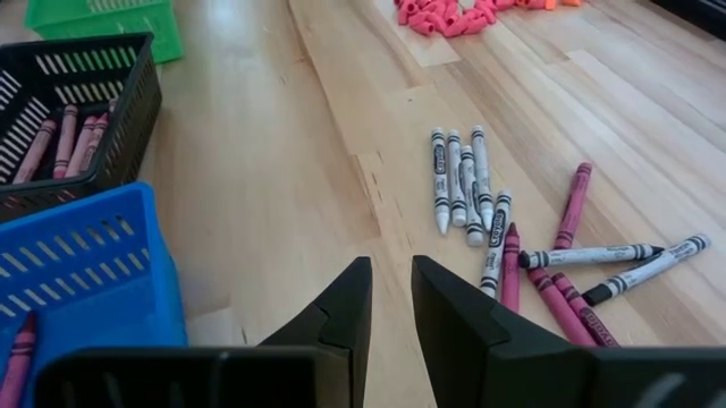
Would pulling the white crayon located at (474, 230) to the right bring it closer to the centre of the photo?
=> No
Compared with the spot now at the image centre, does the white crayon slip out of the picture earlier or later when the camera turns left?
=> Earlier
